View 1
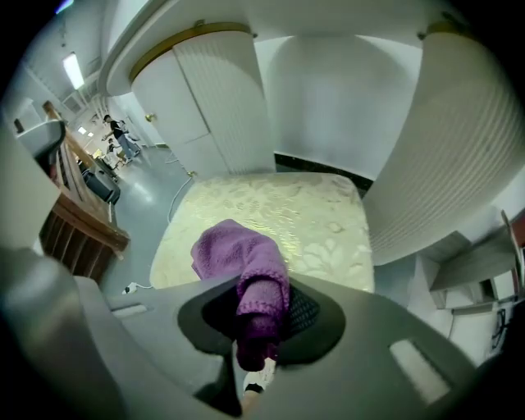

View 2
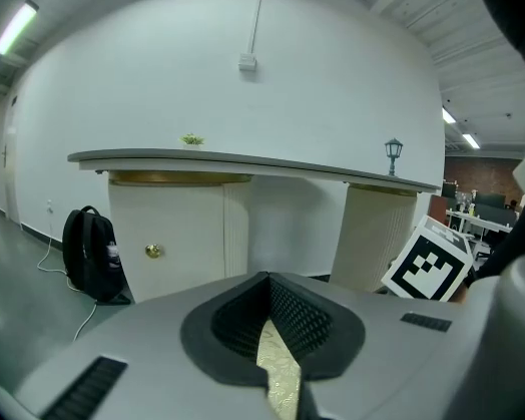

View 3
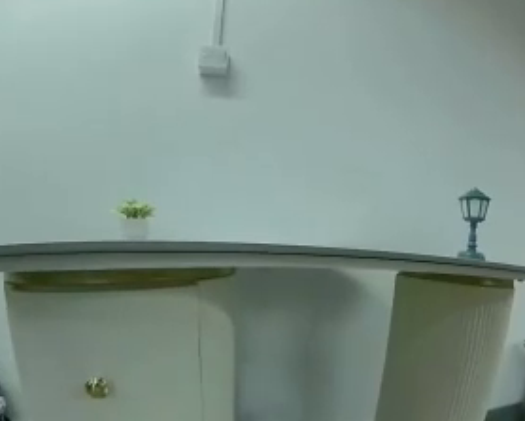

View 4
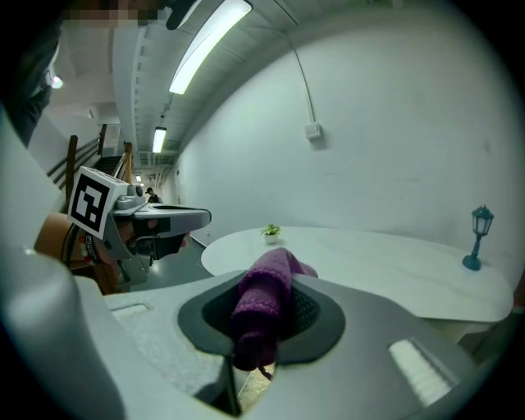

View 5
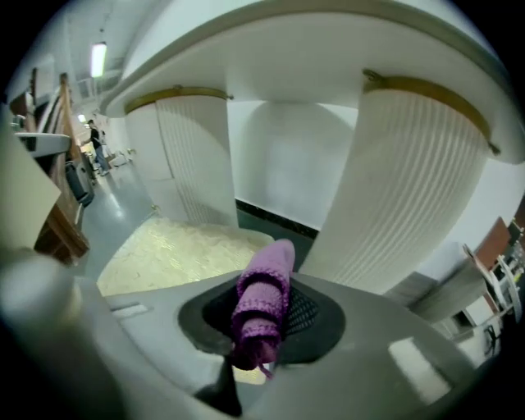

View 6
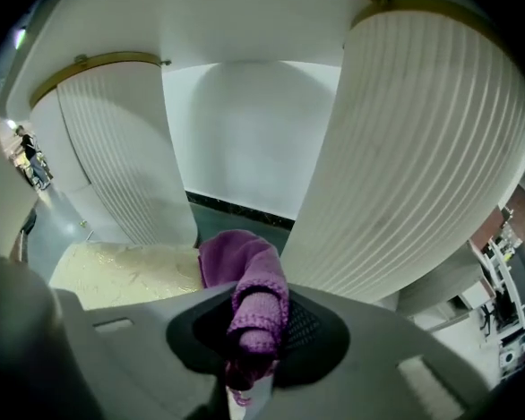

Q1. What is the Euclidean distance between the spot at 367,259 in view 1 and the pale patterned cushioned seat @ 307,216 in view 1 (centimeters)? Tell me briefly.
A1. Estimated: 9.2 cm.

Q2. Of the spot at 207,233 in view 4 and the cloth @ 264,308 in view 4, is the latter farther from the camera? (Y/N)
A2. N

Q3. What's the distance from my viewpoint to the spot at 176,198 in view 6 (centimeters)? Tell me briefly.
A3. 44.4 cm.

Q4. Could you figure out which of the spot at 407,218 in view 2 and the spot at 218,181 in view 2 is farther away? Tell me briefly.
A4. It would be the spot at 407,218 in view 2.

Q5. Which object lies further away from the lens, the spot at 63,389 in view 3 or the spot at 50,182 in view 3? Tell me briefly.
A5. The more distant is the spot at 50,182 in view 3.

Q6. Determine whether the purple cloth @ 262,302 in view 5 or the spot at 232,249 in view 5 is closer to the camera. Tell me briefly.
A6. The purple cloth @ 262,302 in view 5.

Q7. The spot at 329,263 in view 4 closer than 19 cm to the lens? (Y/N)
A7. N

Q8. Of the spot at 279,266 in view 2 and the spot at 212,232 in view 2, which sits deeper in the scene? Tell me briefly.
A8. The spot at 279,266 in view 2 is further away.

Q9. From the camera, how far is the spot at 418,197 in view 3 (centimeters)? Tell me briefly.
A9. It's 98.3 cm away.

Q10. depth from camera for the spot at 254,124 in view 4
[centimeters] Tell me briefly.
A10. 94.7 cm, roughly.

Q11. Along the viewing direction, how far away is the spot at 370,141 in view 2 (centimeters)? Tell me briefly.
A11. It's roughly 78.1 cm from the lens.

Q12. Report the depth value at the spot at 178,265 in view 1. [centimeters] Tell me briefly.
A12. Depth: 15.2 cm.

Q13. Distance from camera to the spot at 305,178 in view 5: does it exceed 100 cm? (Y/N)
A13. N

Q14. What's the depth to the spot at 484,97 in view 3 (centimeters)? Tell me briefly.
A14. Roughly 110.8 cm.

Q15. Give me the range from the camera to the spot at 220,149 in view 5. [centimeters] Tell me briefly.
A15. It's roughly 40.6 cm from the lens.

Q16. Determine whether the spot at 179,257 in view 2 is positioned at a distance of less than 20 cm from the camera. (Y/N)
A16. N

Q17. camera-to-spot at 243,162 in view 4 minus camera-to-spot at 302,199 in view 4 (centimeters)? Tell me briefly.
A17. The spot at 243,162 in view 4 is farther by 32.5 cm.

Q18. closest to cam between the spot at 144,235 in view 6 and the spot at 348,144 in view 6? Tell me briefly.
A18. The spot at 348,144 in view 6 is in front.

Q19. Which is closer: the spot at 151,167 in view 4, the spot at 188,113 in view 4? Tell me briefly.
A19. The spot at 188,113 in view 4 is closer.

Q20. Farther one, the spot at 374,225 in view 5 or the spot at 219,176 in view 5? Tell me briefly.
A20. the spot at 219,176 in view 5

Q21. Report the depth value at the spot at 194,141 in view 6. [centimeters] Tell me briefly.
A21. Approximately 57.0 cm.

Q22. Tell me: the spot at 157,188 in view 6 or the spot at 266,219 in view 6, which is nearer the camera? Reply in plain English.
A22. The spot at 157,188 in view 6, by the look of it.

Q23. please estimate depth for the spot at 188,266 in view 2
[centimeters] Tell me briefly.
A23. 28.4 cm.

